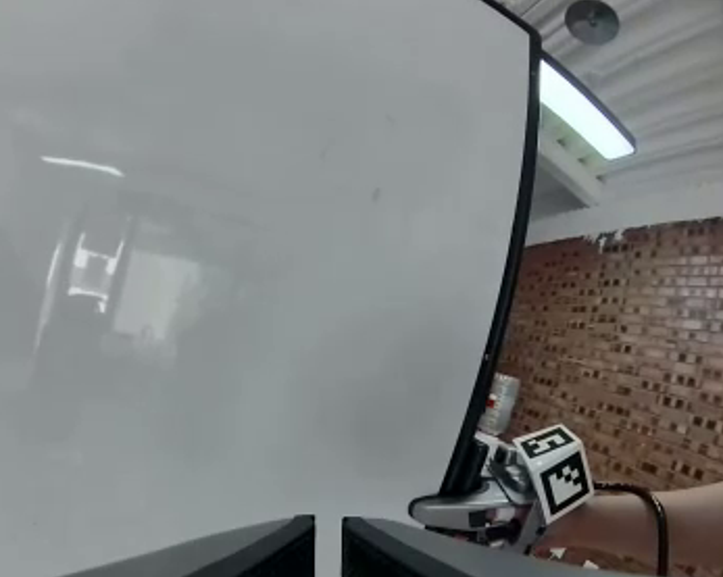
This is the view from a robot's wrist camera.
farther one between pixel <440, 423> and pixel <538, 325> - pixel <538, 325>
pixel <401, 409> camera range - 26 cm
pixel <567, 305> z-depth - 211 cm
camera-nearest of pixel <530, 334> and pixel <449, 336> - pixel <449, 336>
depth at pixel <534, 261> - 257 cm
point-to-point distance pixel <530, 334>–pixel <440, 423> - 240 cm
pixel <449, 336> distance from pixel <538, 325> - 237 cm
